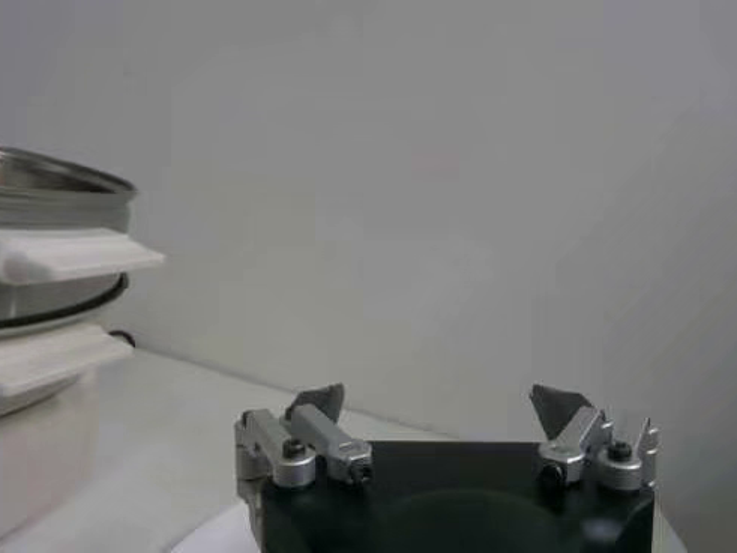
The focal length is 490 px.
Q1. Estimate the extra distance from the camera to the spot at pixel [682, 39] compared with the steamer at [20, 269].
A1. Approx. 223 mm

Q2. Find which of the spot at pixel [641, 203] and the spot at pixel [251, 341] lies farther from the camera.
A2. The spot at pixel [251, 341]

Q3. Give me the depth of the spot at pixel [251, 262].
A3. Approx. 602 mm

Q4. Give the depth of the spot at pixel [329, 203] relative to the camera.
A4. Approx. 573 mm

